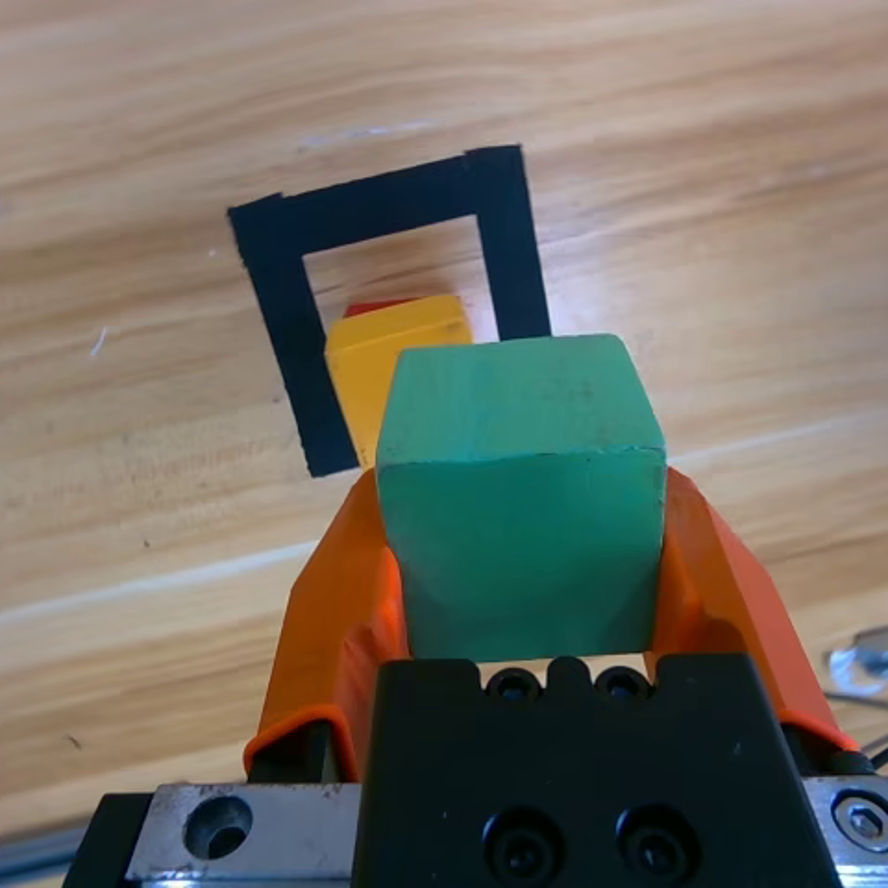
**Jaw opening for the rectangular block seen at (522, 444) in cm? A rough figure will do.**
4

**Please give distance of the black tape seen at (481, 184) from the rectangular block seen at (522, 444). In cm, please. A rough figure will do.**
17

